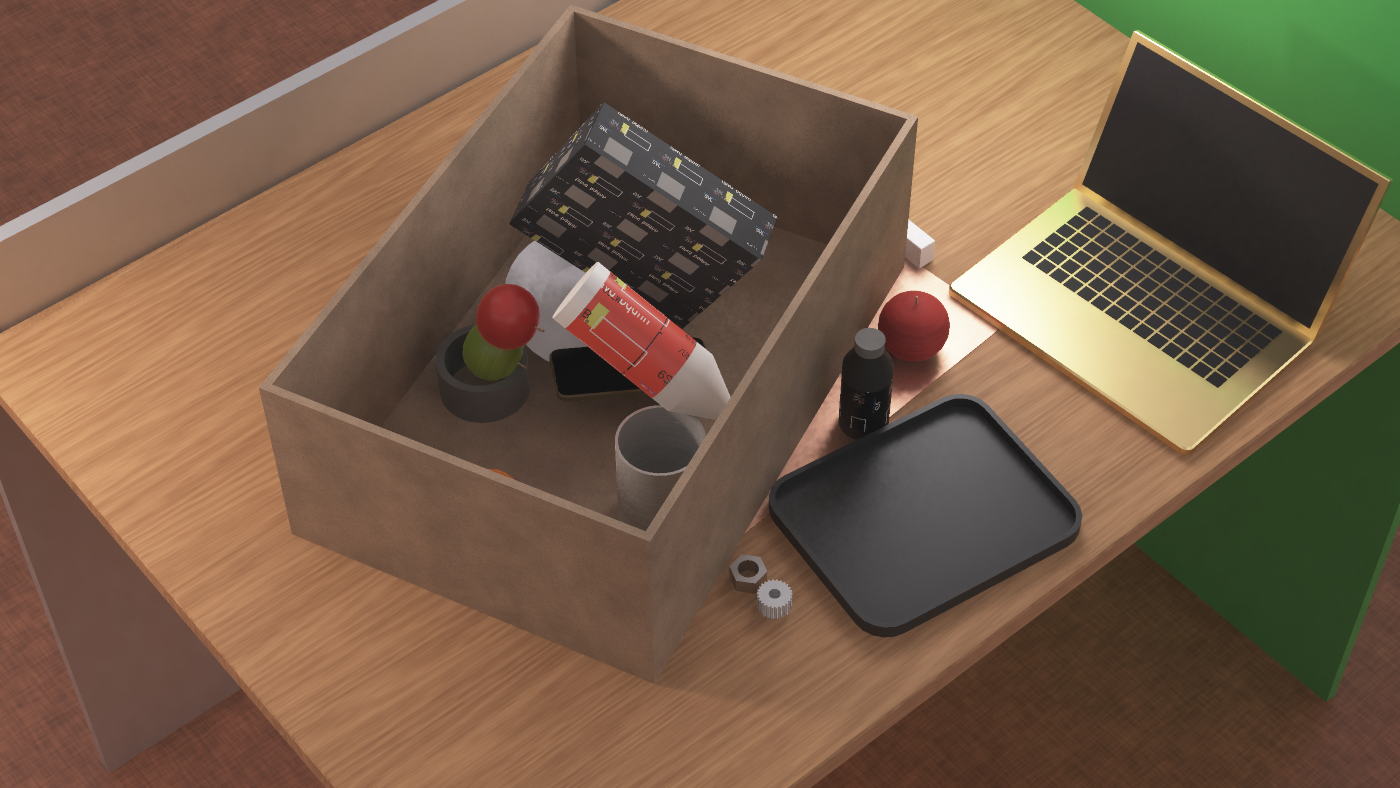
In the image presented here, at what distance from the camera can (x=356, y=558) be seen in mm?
2239

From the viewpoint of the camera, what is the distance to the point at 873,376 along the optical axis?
7.448 ft

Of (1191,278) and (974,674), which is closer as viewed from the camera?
(1191,278)

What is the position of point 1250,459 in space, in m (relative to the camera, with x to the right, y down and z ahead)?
(0.713, 0.085, 2.979)

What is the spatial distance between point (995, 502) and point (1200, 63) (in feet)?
2.26

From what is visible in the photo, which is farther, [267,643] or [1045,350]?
[1045,350]

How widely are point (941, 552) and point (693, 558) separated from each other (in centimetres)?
26.9

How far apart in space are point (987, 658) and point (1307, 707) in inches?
17.09

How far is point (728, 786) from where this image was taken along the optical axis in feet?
6.82

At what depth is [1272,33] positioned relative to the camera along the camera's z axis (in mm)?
2553

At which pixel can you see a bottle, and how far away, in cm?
(866, 385), 227.5 cm

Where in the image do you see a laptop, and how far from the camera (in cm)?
[1182,250], 248.9 cm

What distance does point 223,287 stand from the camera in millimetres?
2483

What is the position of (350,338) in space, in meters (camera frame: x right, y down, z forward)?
(-0.337, -0.053, 2.216)

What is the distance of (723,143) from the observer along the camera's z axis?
2.48 metres

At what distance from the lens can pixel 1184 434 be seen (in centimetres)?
232.9

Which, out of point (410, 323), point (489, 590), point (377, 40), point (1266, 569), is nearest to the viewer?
point (489, 590)

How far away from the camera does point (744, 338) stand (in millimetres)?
2427

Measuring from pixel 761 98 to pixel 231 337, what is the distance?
614 millimetres
